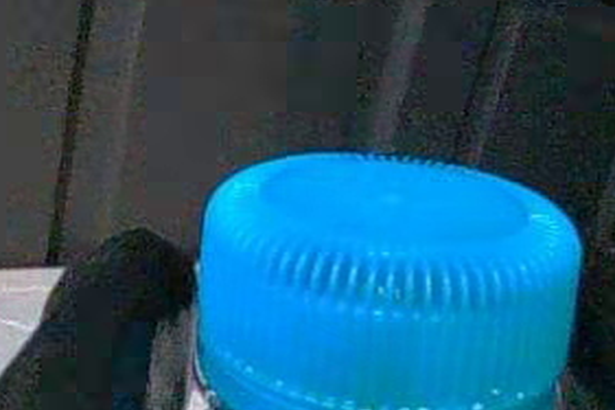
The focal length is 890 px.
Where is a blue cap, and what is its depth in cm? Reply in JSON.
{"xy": [386, 299], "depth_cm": 6.4}
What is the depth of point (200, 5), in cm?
49.5
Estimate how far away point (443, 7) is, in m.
0.60
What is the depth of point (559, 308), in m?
0.07
